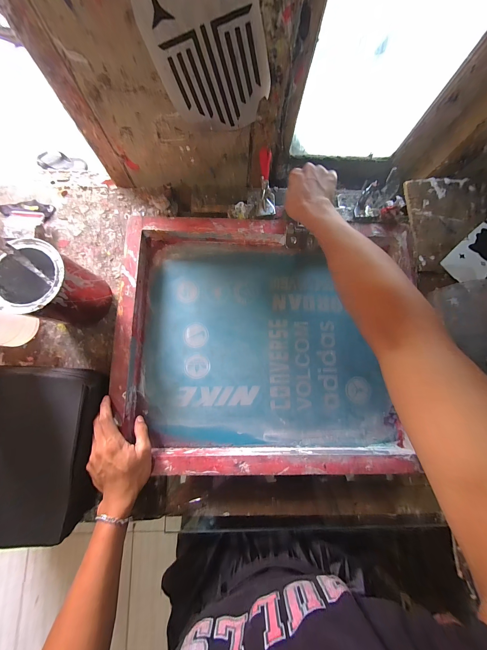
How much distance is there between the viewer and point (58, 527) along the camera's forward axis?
1.123 ft

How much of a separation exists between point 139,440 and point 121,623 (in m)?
1.041

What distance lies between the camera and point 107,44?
0.333 metres

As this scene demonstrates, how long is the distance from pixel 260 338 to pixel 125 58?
1.584 feet

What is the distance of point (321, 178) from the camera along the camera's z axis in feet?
1.288

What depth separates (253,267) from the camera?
19.38 inches

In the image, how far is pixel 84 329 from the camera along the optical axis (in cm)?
46.2

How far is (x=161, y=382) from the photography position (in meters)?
0.446

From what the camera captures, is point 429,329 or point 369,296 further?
point 369,296

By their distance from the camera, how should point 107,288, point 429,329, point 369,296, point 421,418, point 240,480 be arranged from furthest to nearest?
point 240,480 > point 107,288 > point 369,296 > point 429,329 > point 421,418

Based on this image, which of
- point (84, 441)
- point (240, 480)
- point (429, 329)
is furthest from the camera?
point (240, 480)

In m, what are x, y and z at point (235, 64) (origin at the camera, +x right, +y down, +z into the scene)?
(-0.011, -0.388, 0.351)

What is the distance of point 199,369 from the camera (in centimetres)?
45.2

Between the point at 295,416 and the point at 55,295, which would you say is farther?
the point at 295,416

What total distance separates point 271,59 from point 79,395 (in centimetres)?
59.1

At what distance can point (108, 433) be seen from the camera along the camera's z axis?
0.363 metres

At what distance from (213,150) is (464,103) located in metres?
0.516

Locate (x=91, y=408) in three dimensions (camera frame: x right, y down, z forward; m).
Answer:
(-0.248, 0.136, 0.385)

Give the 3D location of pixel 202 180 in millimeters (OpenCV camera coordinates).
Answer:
(-102, -357, 582)

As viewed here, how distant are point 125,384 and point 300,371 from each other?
12.58 inches

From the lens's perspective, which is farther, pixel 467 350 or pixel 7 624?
pixel 7 624

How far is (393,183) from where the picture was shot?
665mm

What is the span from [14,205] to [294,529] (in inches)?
33.15
